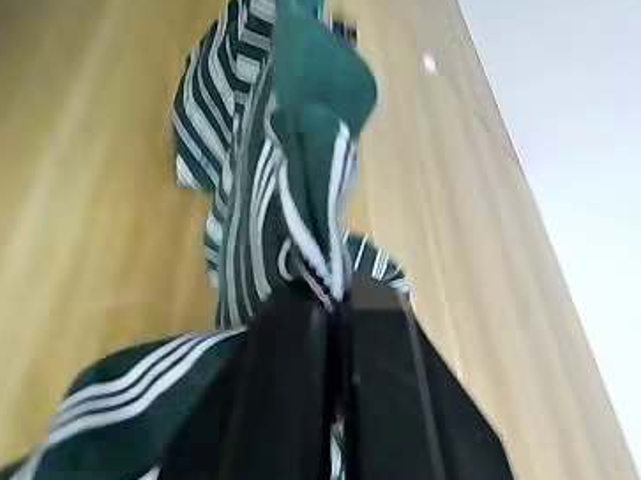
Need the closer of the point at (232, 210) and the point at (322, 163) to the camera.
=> the point at (322, 163)
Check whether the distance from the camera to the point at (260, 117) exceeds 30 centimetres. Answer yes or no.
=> no
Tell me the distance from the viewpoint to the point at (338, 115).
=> 10.8 centimetres
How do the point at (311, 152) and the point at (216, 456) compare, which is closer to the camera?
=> the point at (216, 456)
